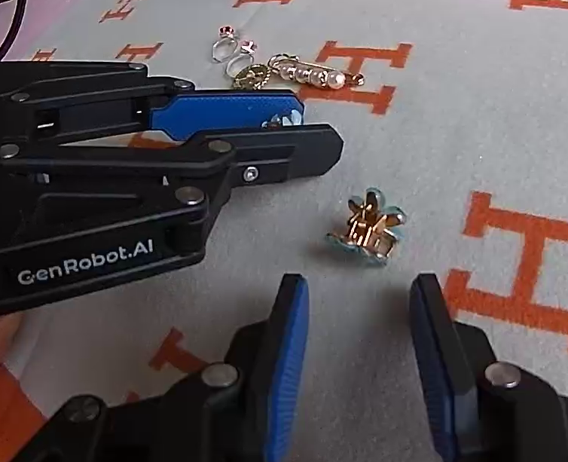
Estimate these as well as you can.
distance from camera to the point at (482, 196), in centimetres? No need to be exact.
14 cm
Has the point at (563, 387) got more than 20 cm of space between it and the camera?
no
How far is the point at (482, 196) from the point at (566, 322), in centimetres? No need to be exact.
5 cm
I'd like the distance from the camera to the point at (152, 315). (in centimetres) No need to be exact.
17 cm
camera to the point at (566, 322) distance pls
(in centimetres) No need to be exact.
11 cm
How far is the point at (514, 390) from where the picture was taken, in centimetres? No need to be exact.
7 cm
